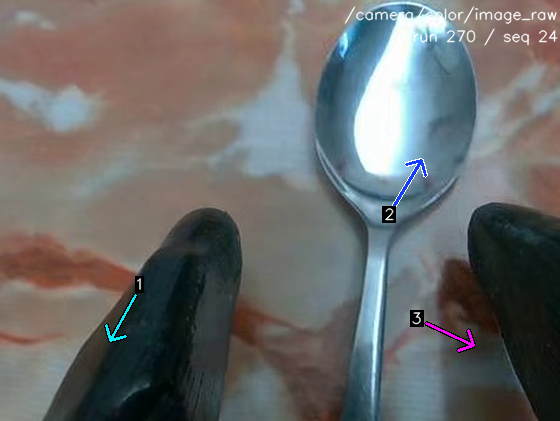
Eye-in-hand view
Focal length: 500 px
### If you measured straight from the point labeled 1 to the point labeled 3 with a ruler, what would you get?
7.4 centimeters or so.

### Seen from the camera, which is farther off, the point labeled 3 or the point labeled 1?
The point labeled 3 is further.

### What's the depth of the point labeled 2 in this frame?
The depth is 11.4 centimeters.

